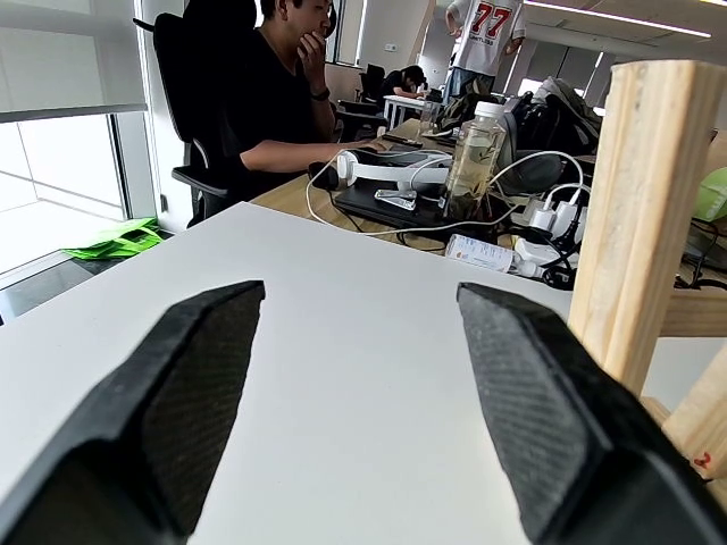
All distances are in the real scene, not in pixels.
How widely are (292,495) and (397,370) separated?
0.131 meters

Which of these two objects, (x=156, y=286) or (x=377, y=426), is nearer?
(x=377, y=426)

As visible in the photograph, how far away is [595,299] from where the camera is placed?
7.72 inches

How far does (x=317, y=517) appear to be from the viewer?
7.66 inches

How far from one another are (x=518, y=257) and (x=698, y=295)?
36.3 cm

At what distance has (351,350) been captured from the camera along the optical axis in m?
0.316

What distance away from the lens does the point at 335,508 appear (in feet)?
0.657

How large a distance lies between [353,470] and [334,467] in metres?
0.013

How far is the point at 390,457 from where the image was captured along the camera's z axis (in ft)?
0.760

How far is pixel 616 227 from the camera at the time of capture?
18.0cm

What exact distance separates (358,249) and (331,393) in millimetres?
276

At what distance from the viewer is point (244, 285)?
0.091 m

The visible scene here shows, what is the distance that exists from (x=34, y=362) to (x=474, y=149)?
0.577 m

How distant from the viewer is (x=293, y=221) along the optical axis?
55.7cm

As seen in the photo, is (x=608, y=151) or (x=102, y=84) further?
(x=102, y=84)

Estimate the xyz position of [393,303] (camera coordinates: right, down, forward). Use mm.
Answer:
(36, 24, 394)

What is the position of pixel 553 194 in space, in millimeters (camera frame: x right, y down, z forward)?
(335, -154, 604)

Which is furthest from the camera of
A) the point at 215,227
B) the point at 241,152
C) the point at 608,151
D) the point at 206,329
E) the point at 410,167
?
the point at 241,152

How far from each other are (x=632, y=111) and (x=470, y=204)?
17.00 inches

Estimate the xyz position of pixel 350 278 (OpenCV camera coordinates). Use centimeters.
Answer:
(-1.5, -0.5, 42.9)

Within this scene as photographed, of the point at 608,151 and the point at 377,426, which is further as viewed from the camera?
the point at 377,426

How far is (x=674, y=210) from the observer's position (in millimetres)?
156

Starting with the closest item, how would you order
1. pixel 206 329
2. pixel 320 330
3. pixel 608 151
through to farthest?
pixel 206 329, pixel 608 151, pixel 320 330
